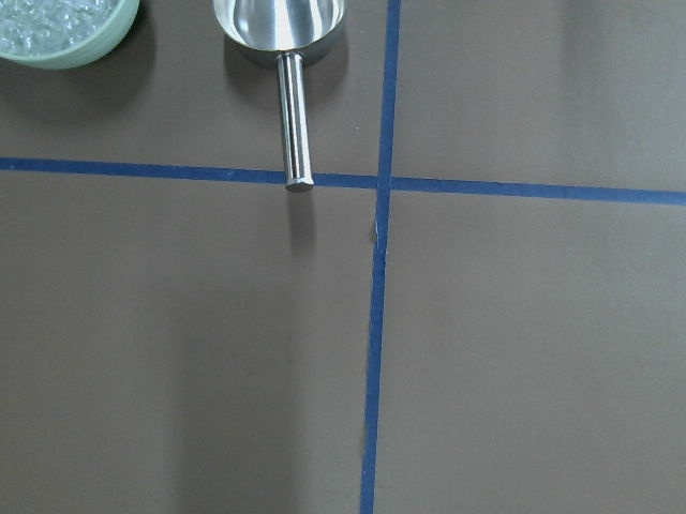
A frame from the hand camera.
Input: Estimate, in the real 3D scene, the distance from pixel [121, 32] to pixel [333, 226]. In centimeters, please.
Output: 20.6 cm
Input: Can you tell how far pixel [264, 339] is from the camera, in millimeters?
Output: 371 mm
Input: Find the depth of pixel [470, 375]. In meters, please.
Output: 0.367 m
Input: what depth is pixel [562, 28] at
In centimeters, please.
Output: 38.7 cm
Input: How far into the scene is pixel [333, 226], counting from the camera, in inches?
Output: 14.8 in
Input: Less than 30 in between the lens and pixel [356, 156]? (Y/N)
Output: Y
